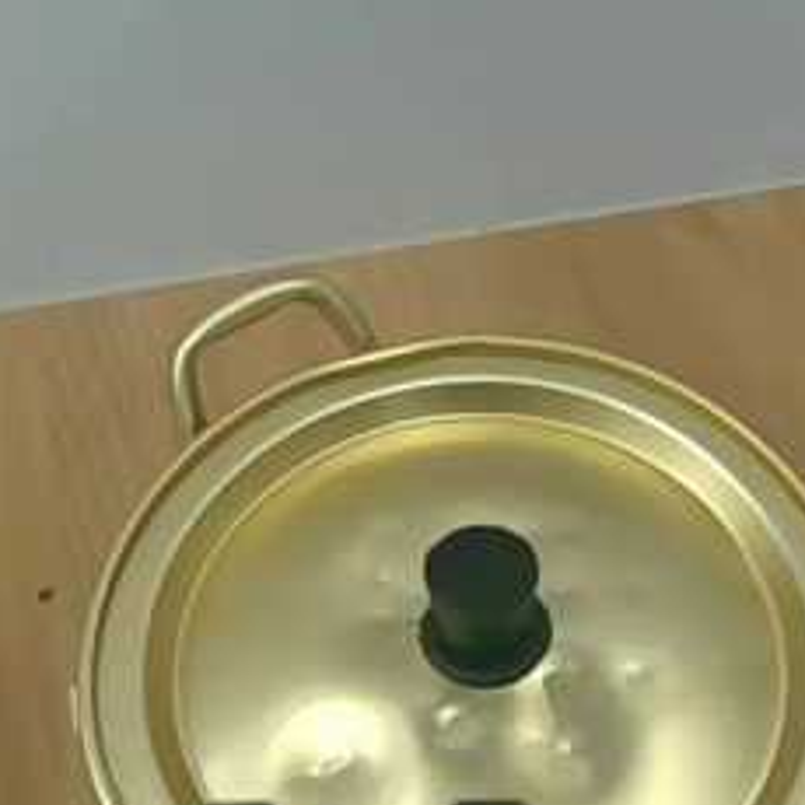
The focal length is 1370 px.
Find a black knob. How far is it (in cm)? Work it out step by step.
Position in the image: (488, 603)
Edge pixels: (486, 526), (486, 687)
Size in pixels = 687 − 526 = 161 px
Real size ≈ 3.4 cm
Distance from the camera = focal length × real size ÷ size in pixels = 1370 × 3.4 ÷ 161 = 28.9 cm
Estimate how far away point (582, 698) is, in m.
0.287
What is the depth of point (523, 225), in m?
0.481
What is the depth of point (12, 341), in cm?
44.8
